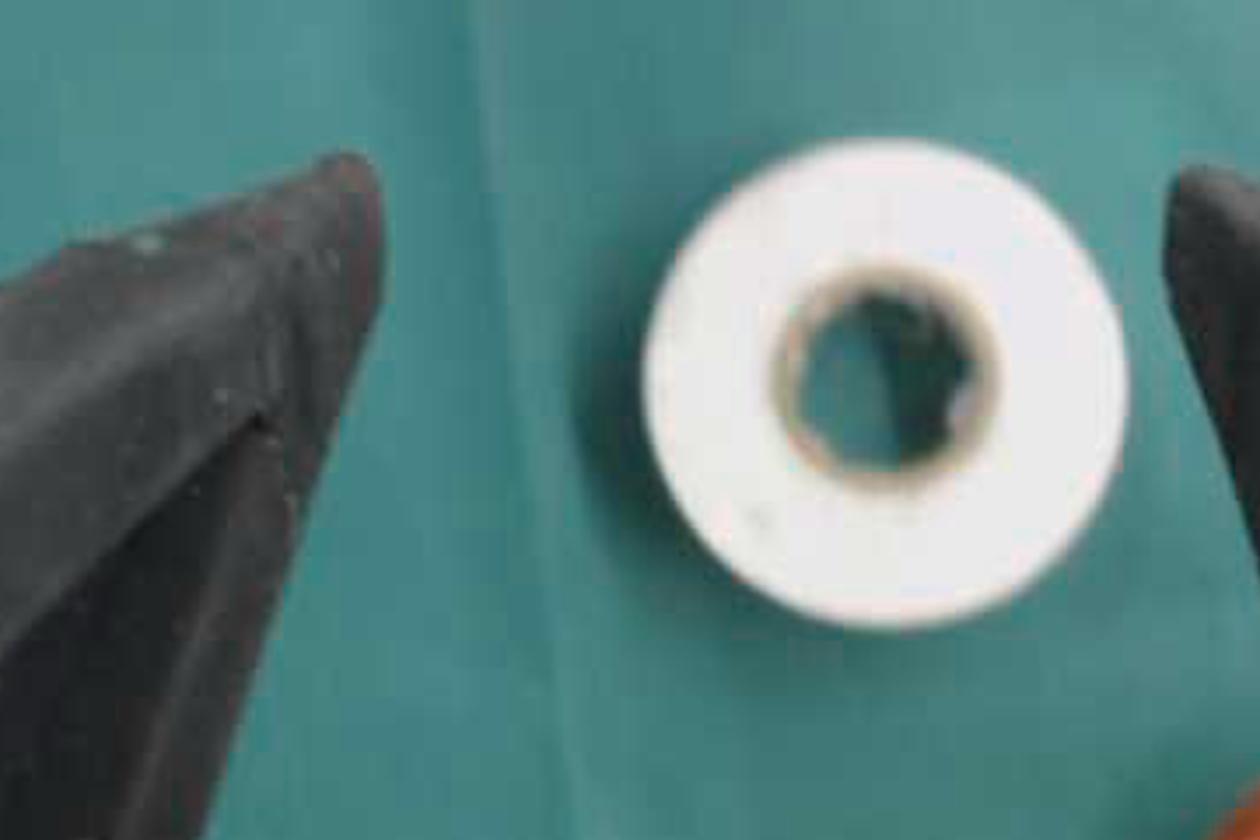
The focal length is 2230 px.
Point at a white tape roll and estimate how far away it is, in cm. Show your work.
Location: (932, 540)
Edges: (713, 210), (1057, 554)
Size in the image = √((1057 - 713)² + (554 - 210)²) = 486 px
True size ≈ 7.7 cm
Depth = focal length · true size / size in the image = 2230 · 7.7 / 486 = 35.3 cm
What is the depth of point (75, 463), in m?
0.107
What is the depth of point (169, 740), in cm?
12.7
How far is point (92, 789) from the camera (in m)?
0.125
